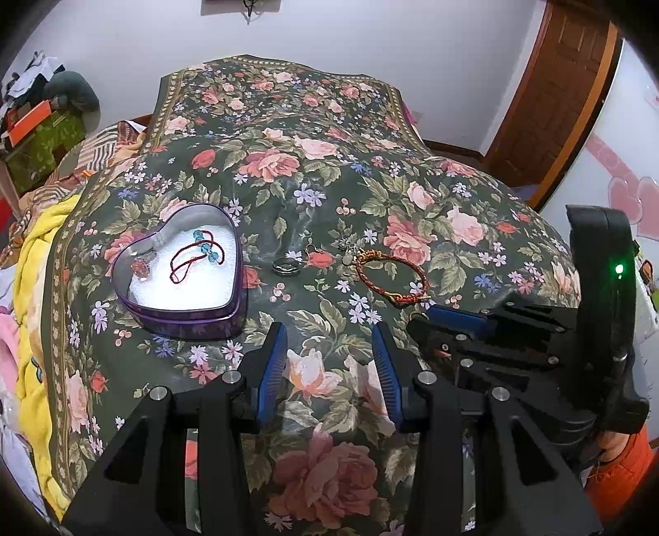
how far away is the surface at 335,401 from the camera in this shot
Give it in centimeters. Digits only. 13.7
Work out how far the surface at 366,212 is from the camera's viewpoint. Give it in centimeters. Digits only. 24.2
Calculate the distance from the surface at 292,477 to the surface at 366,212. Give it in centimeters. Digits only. 22.5
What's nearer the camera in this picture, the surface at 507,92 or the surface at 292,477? surface at 292,477
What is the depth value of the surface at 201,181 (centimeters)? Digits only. 22.7
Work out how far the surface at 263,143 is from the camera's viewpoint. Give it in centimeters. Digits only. 26.0
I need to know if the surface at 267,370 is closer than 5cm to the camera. No
